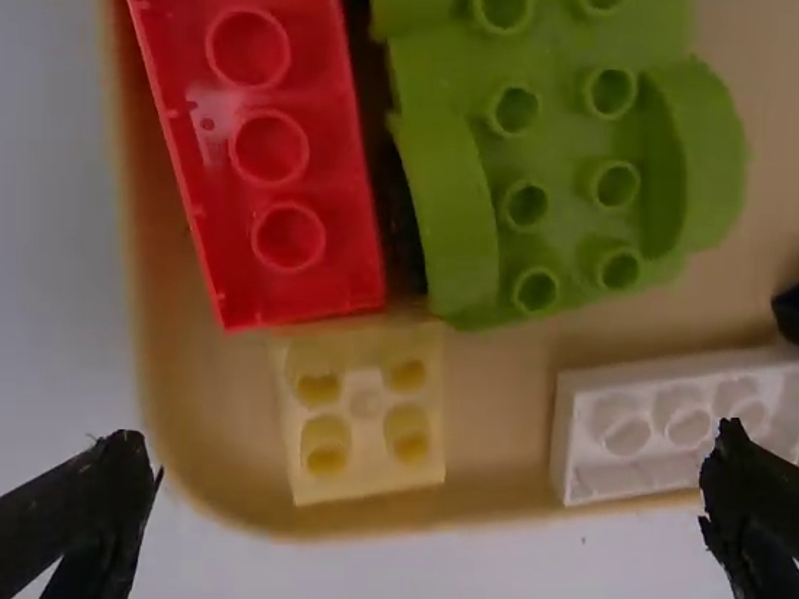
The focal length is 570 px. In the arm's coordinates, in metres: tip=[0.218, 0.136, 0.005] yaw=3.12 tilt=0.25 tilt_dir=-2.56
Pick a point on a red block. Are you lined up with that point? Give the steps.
Red block: pixel (258, 125)
Spot straight below the gripper: (405, 405)
Offset right in the image ≈ -0.023 m
Offset up in the image ≈ 0.055 m
Image right, in the arm's axes = (cos(yaw), sin(yaw)) = (cos(3.12), sin(3.12)) = (-1.000, 0.022)
Image up, in the arm's axes = (-sin(yaw), cos(yaw)) = (-0.022, -1.000)
Move = offset right * image right + offset up * image up = -0.023 * (-1.000, 0.022) + 0.055 * (-0.022, -1.000) = (0.022, -0.056) m
Goal = tip + move = (0.218, 0.136) + (0.022, -0.056) = (0.240, 0.080) m
Length of the move = sqrt(0.022^2 + (-0.056)^2) = 0.060 m
Lined up (within 0.02 m)? 0.060 >= 0.02, so no
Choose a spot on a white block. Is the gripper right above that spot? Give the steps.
White block: pixel (672, 418)
Spot straight below the gripper: (405, 405)
Offset right in the image ≈ 0.067 m
Offset up in the image ≈ -0.019 m
Image right, in the arm's axes = (cos(yaw), sin(yaw)) = (cos(3.12), sin(3.12)) = (-1.000, 0.022)
Image up, in the arm's axes = (-sin(yaw), cos(yaw)) = (-0.022, -1.000)
Move = offset right * image right + offset up * image up = 0.067 * (-1.000, 0.022) + (-0.019) * (-0.022, -1.000) = (-0.067, 0.020) m
Goal = tip + move = (0.218, 0.136) + (-0.067, 0.020) = (0.151, 0.156) m
Length of the move = sqrt((-0.067)^2 + 0.020^2) = 0.070 m
Lined up (within 0.02 m)? 0.070 >= 0.02, so no
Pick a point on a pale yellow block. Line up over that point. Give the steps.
Pale yellow block: pixel (364, 412)
Spot straight below the gripper: (405, 405)
Offset right in the image ≈ -0.009 m
Offset up in the image ≈ -0.001 m
Image right, in the arm's axes = (cos(yaw), sin(yaw)) = (cos(3.12), sin(3.12)) = (-1.000, 0.022)
Image up, in the arm's axes = (-sin(yaw), cos(yaw)) = (-0.022, -1.000)
Move = offset right * image right + offset up * image up = -0.009 * (-1.000, 0.022) + (-0.001) * (-0.022, -1.000) = (0.009, 0.001) m
Goal = tip + move = (0.218, 0.136) + (0.009, 0.001) = (0.227, 0.137) m
Length of the move = sqrt(0.009^2 + 0.001^2) = 0.009 m
Lined up before moving (within 0.02 m)? 0.009 < 0.02, so yes
